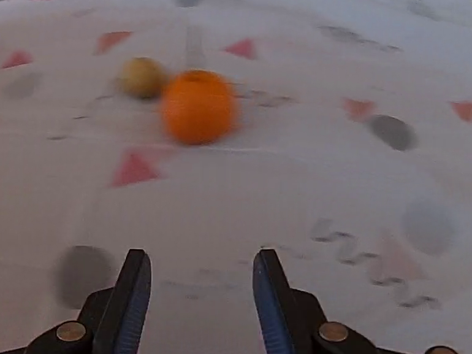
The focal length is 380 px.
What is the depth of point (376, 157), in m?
0.19
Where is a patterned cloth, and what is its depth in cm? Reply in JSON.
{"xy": [393, 161], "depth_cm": 18.8}
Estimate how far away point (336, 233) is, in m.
0.17
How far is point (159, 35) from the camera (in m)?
0.28
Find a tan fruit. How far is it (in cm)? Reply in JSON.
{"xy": [142, 77], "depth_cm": 22.7}
